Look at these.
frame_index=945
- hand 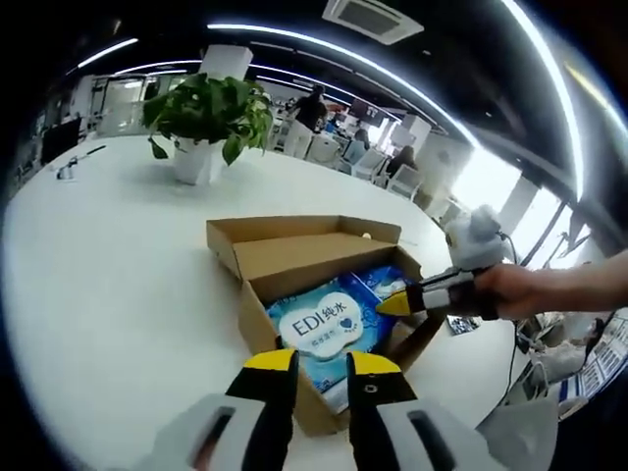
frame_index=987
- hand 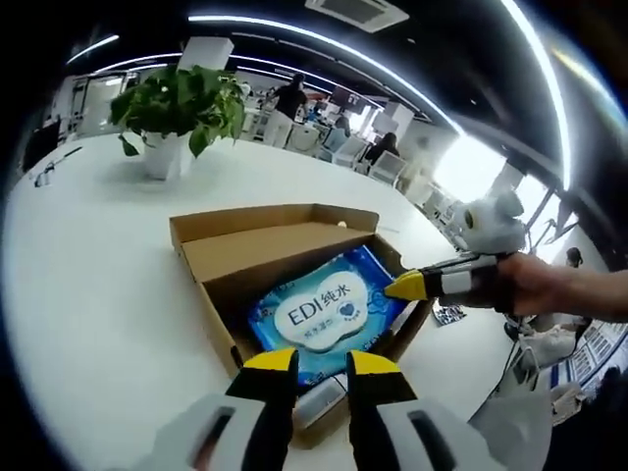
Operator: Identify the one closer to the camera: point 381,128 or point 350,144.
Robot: point 350,144
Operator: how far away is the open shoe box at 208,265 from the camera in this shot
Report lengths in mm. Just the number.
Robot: 181
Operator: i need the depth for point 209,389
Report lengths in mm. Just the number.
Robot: 154
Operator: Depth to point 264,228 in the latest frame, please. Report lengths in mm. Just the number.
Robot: 346
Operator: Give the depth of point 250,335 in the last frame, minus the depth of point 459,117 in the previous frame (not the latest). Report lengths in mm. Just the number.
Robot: -2791
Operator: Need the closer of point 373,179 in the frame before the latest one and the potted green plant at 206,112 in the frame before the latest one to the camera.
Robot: potted green plant at 206,112 in the frame before the latest one
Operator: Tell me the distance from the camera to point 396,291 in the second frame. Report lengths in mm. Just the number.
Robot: 212
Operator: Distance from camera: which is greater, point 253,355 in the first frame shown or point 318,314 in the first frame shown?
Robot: point 318,314 in the first frame shown
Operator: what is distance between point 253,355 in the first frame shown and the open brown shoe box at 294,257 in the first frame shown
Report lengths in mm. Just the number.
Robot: 129
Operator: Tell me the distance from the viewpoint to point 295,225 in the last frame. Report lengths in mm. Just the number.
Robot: 393
